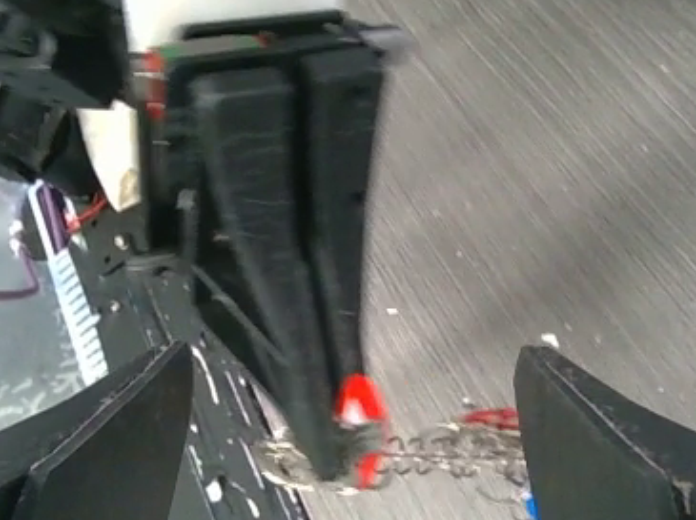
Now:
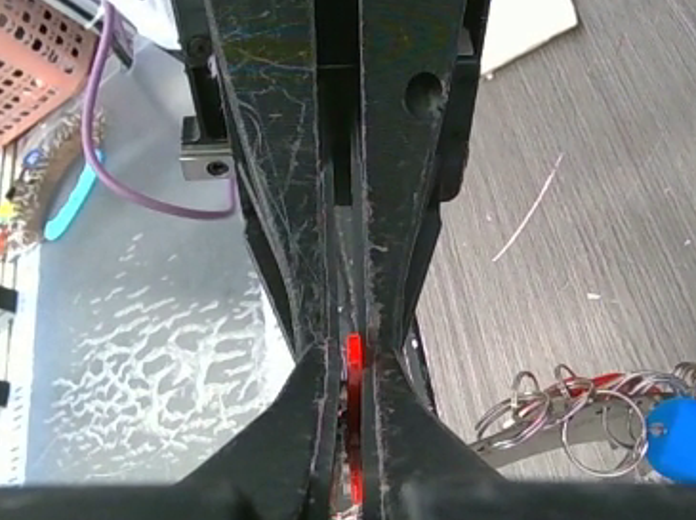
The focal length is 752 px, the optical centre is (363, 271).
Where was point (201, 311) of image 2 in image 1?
[13, 392]
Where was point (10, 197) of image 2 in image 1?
out of view
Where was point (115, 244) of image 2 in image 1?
out of view
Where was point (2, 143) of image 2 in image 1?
out of view
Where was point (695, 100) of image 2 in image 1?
[444, 137]
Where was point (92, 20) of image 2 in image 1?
out of view
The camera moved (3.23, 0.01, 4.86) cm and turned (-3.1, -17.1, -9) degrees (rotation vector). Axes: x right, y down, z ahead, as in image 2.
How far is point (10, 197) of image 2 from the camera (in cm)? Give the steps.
Match in image 1: out of view, so can't triangulate
Depth by eye ≈ 95.2 cm
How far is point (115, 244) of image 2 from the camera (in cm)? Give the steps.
Match in image 1: out of view, so can't triangulate
Depth by eye ≈ 76.3 cm
